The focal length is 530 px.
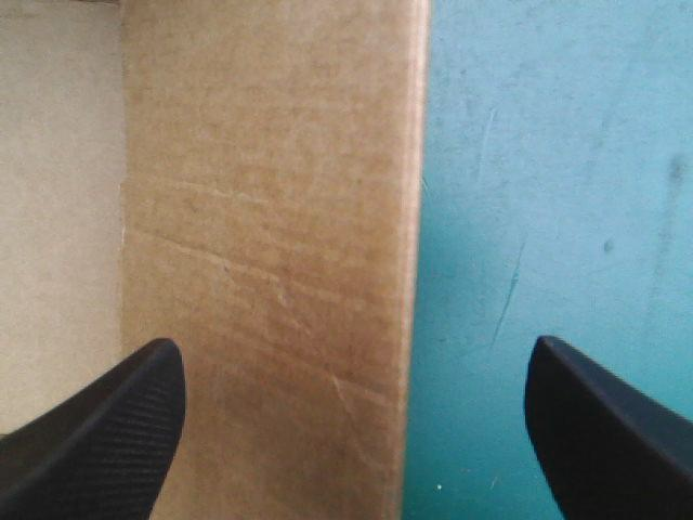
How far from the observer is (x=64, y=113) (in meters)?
0.21

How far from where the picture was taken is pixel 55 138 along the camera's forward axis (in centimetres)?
21.1

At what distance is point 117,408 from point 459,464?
0.551 ft

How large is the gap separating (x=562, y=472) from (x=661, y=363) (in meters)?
0.13

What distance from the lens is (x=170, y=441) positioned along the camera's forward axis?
0.373ft

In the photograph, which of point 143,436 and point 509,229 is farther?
point 509,229

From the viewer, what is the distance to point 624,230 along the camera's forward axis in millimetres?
205

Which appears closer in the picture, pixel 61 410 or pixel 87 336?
pixel 61 410

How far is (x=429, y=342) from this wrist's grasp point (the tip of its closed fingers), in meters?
0.10

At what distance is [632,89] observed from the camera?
0.20 meters

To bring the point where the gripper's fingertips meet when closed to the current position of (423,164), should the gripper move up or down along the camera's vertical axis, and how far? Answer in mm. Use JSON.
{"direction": "up", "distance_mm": 59}

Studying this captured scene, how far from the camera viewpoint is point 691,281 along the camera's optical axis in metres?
0.21

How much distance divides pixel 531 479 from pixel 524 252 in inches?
3.68

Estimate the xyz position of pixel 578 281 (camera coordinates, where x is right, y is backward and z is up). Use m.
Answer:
(0.091, -0.208, -0.018)

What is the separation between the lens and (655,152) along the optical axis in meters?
0.20

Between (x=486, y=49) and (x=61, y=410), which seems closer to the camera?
(x=61, y=410)

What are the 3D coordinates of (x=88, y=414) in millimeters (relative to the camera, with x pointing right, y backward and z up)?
(-41, -86, -29)

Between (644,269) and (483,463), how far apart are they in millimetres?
100

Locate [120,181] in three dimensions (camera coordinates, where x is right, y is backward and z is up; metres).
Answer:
(-0.088, -0.211, 0.021)

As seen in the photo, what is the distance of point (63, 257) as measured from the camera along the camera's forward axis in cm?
21.6

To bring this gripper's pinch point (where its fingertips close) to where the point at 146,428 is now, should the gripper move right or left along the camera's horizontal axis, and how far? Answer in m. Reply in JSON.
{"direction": "left", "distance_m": 0.039}

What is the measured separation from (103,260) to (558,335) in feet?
0.60

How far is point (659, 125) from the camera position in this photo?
0.20 m

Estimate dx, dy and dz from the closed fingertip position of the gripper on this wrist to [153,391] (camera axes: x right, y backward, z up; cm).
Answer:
(-3.9, 1.8, 0.2)

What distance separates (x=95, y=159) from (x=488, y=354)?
17.3 centimetres
